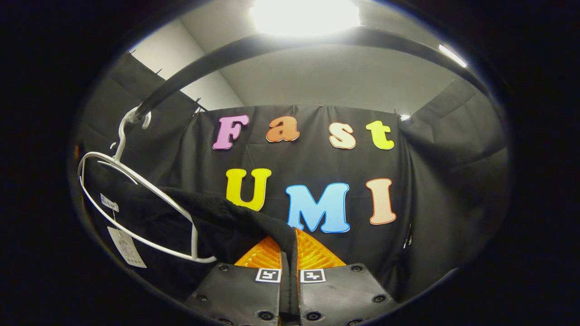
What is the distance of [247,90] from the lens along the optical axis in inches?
92.77

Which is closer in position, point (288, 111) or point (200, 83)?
point (288, 111)

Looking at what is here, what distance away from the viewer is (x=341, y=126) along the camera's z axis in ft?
3.006

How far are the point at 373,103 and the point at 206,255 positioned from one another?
10.028ft

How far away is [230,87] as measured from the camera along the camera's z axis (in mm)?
2241

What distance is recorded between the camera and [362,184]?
2.314 ft

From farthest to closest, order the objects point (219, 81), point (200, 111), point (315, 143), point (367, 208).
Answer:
point (219, 81)
point (200, 111)
point (315, 143)
point (367, 208)

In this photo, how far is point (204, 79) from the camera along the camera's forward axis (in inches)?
61.97

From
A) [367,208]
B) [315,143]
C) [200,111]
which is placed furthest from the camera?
[200,111]

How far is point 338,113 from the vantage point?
0.983 meters

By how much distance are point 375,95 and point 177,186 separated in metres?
3.070

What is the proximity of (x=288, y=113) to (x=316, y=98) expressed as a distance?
179.6 cm

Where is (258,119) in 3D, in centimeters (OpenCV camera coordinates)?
(-25.0, -40.4, 102.5)

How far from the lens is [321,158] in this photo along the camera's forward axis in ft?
2.661

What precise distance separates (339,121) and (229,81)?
7.876 feet

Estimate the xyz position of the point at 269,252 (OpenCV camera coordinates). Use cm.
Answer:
(-1.6, 7.5, 9.2)

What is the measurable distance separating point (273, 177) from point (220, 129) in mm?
642

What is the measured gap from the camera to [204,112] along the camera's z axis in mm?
1117

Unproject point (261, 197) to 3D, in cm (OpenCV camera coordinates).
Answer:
(-15.8, 18.5, 74.0)

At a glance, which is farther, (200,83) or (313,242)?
(200,83)

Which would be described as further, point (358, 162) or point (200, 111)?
point (200, 111)

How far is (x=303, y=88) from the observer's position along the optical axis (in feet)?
7.341

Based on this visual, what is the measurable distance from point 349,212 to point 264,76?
8.329 feet
